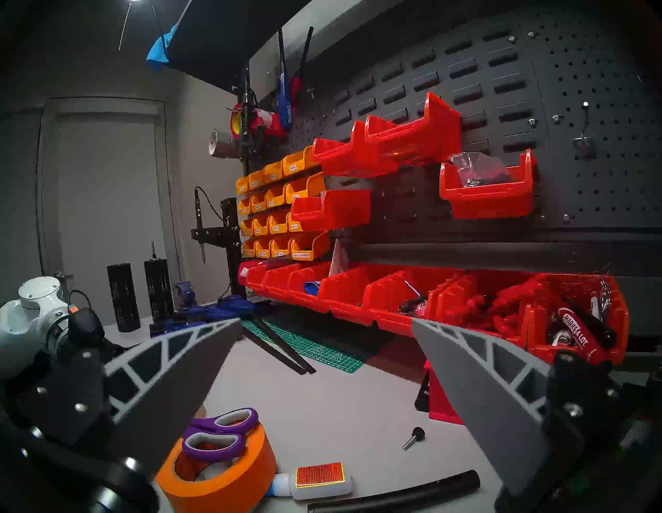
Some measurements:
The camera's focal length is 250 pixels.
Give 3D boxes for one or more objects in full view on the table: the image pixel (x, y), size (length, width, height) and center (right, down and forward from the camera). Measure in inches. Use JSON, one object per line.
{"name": "small glue bottle", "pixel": [331, 479], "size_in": [3.0, 0.8, 1.0], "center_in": [-0.8, 8.5, 8.0]}

